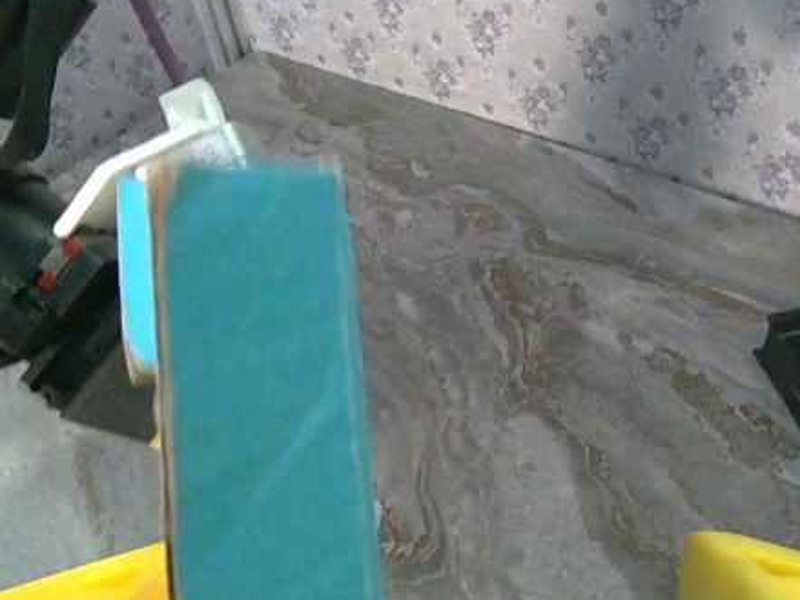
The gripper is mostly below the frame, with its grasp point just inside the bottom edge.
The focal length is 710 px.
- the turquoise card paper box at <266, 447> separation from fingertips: 1.6 in
